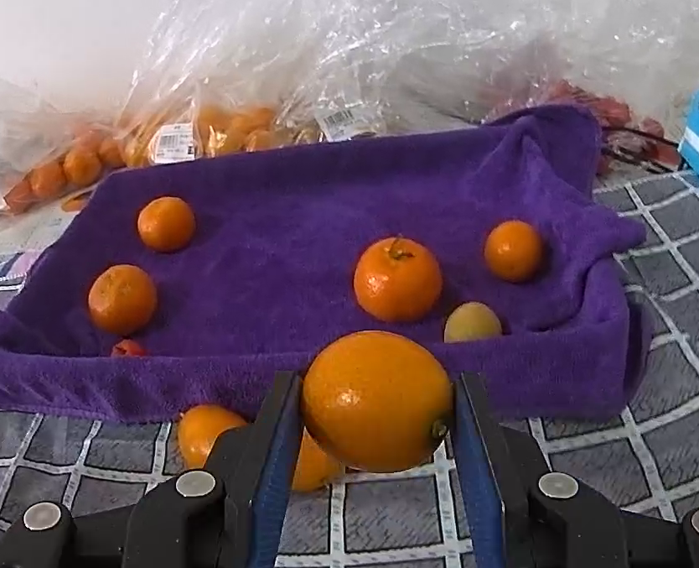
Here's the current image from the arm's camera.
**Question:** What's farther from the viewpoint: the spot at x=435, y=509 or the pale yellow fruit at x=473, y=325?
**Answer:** Looks like the pale yellow fruit at x=473, y=325.

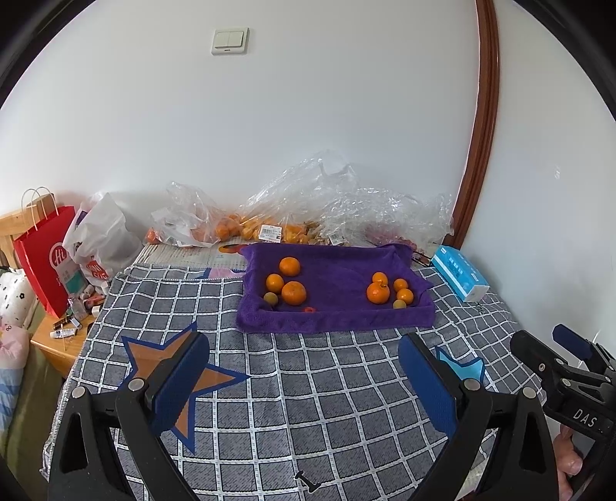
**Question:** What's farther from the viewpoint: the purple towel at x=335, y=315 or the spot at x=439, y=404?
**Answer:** Looks like the purple towel at x=335, y=315.

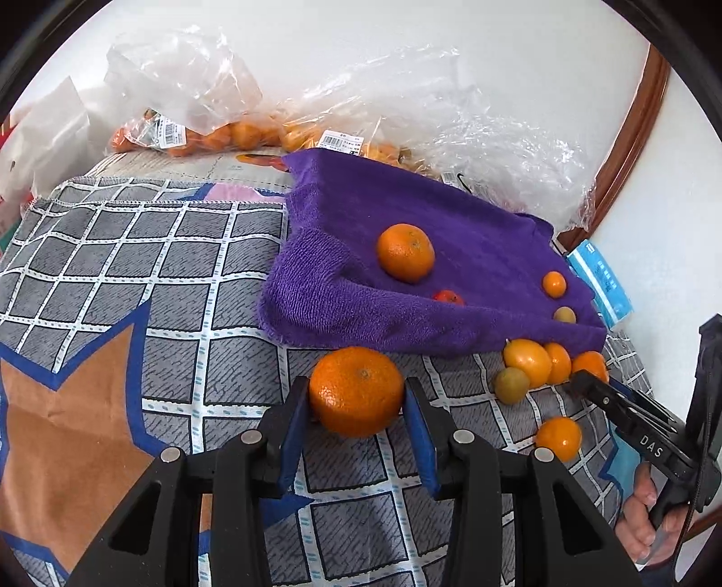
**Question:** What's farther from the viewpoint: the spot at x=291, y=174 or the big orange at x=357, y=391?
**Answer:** Looks like the spot at x=291, y=174.

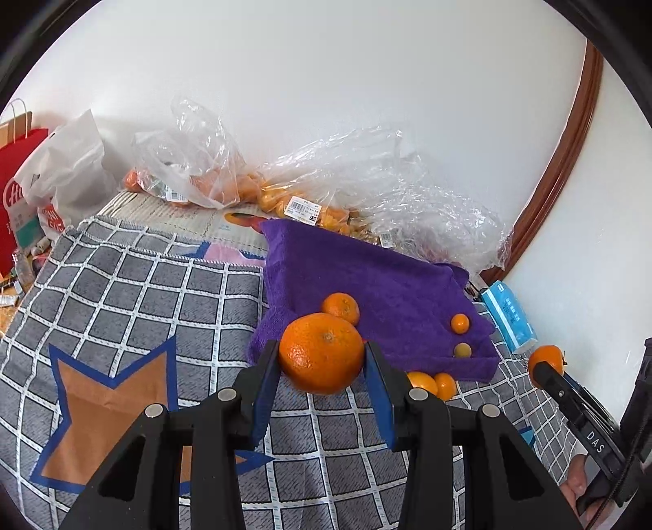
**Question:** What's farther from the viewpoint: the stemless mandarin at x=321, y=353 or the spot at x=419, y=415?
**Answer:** Looks like the stemless mandarin at x=321, y=353.

